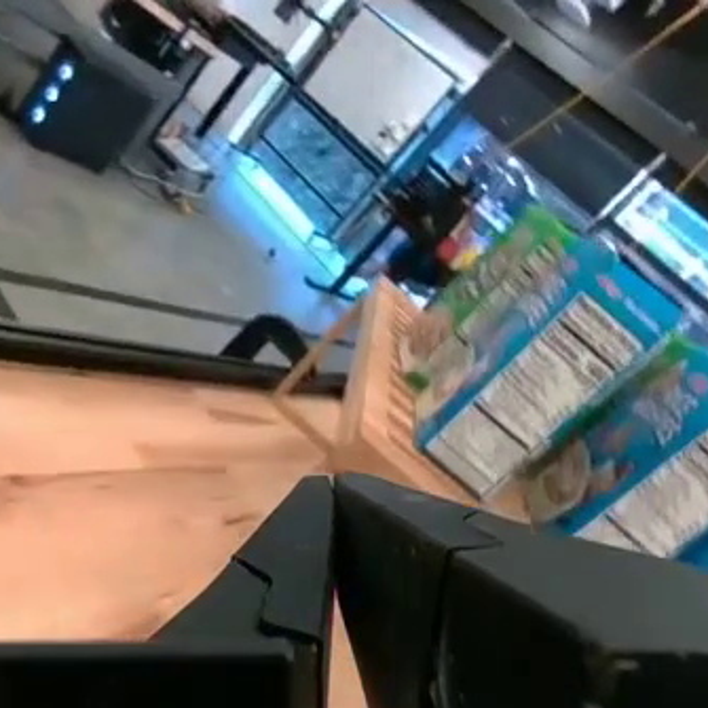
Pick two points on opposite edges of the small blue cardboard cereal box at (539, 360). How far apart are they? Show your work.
Real size ≈ 11.5 cm
Opposite edges: (431, 457), (637, 275)
Size in pixels = √((637 - 431)² + (457 - 275)²) = 275 px
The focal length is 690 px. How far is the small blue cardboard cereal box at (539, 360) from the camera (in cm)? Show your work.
Distance = focal length · real size / size in pixels = 690 · 11.5 / 275 = 28.9 cm
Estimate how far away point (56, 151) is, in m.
3.193
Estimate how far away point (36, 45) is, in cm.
309.7
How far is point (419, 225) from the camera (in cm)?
419.7
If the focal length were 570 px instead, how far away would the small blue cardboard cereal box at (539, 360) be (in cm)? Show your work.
Distance = focal length · real size / size in pixels = 570 · 11.5 / 275 = 23.8 cm
